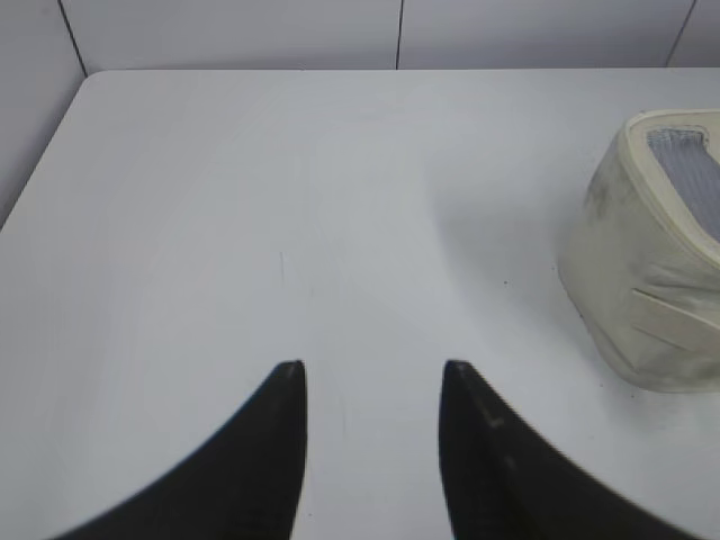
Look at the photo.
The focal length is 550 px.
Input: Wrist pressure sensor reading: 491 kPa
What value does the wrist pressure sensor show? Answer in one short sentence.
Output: The wrist pressure sensor shows 491 kPa.
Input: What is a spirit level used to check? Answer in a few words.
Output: Whether a surface is level
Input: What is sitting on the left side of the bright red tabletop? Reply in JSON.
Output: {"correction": "The tabletop is white, not bright red.", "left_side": "nothing"}
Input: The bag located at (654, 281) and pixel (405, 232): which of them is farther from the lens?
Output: Pixel (405, 232)
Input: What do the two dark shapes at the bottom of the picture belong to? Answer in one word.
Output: Gripper
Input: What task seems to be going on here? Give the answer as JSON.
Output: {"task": "unclear", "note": "Nothing is being held; it may be about to work with the container at the right."}
